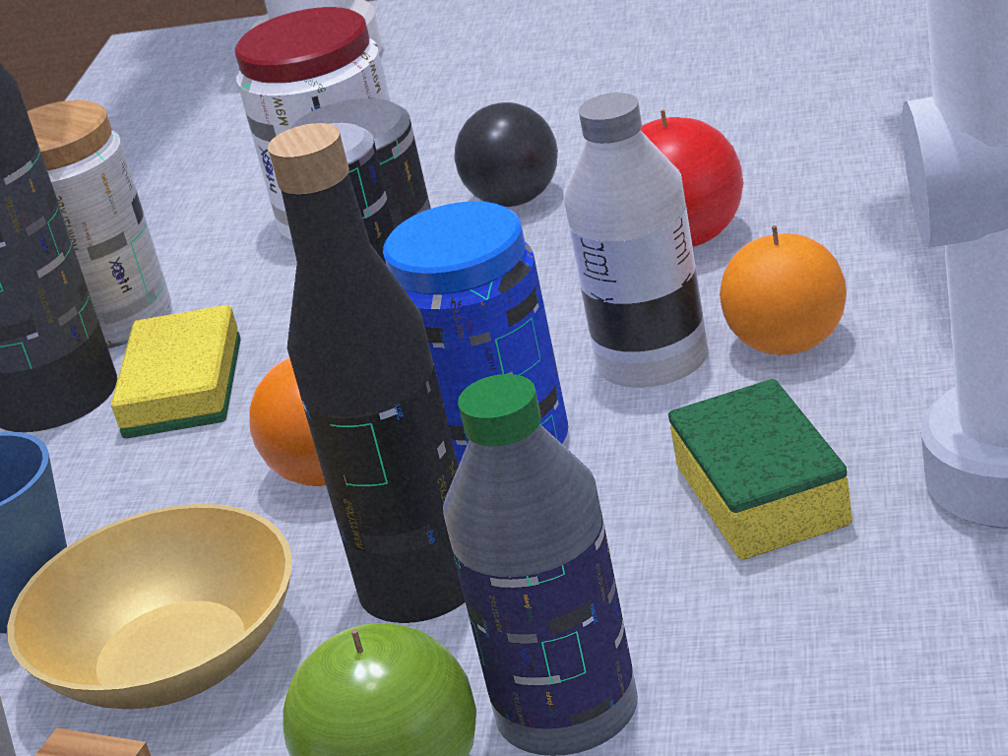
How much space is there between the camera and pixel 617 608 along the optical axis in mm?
802

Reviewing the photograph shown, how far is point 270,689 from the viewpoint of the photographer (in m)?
0.883

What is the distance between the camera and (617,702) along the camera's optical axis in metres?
0.811

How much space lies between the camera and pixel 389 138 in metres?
1.096

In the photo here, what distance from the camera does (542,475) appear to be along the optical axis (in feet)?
2.482

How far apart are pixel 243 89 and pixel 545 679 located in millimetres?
530

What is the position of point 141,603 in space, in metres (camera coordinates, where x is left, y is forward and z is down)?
(0.173, 0.943, 0.107)

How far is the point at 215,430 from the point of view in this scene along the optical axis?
1.078m

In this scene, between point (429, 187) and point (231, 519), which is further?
point (429, 187)

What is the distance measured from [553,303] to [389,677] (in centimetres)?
39.8

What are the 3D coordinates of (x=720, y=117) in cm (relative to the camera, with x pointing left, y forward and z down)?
(-14.0, 128.9, -16.9)

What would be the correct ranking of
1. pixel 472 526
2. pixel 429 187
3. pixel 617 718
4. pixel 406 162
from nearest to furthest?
pixel 472 526, pixel 617 718, pixel 406 162, pixel 429 187

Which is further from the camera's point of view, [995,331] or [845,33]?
[845,33]

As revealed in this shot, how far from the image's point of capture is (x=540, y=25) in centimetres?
147.9

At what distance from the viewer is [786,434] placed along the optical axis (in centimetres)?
91.6

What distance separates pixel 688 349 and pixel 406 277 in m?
0.176

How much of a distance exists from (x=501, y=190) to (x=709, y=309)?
181 millimetres
